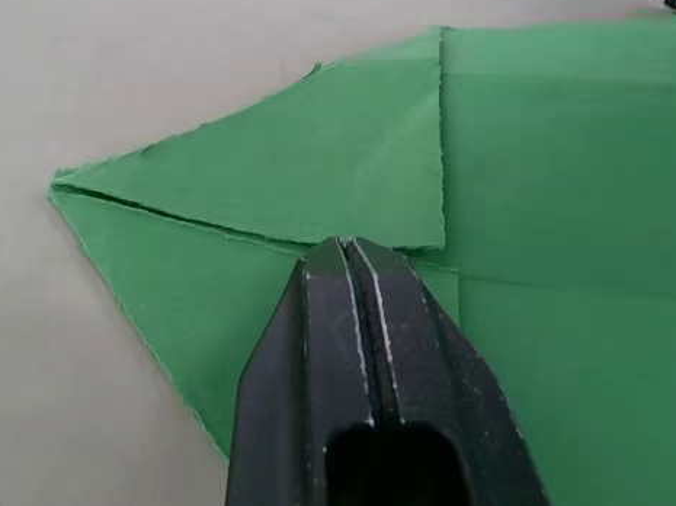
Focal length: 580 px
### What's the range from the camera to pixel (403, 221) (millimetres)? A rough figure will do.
Pixel (403, 221) sits about 110 millimetres away.

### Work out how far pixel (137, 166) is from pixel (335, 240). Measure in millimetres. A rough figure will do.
About 46 millimetres apart.

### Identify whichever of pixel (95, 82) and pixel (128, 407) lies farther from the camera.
Probably pixel (95, 82).

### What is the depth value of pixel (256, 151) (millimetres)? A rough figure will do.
The depth is 116 millimetres.

